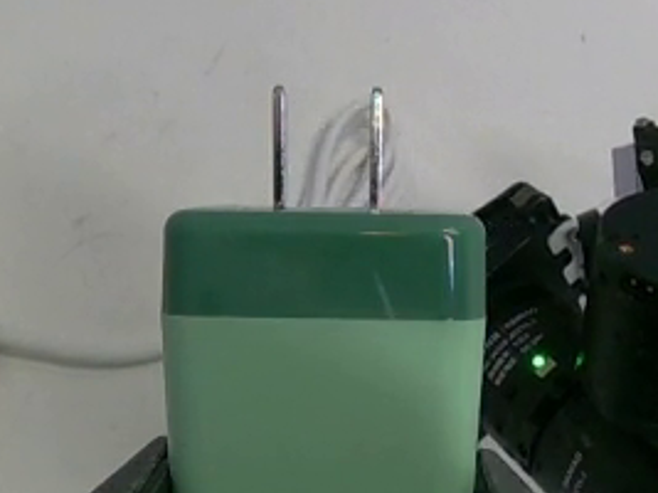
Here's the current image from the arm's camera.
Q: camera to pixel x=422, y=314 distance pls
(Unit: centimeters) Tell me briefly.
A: The camera sees pixel x=422, y=314 at a depth of 12.2 centimeters.
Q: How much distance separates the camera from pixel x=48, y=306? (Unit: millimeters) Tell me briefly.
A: From the viewpoint of this photo, pixel x=48, y=306 is 402 millimeters away.
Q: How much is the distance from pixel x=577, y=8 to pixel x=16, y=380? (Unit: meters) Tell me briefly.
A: The distance of pixel x=577, y=8 from pixel x=16, y=380 is about 0.407 meters.
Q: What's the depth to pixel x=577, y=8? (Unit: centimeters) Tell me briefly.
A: Along the camera's viewing axis, pixel x=577, y=8 is 60.7 centimeters out.
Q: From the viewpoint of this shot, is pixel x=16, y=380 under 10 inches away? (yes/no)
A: No
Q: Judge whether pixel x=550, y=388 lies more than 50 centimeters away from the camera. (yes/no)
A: No
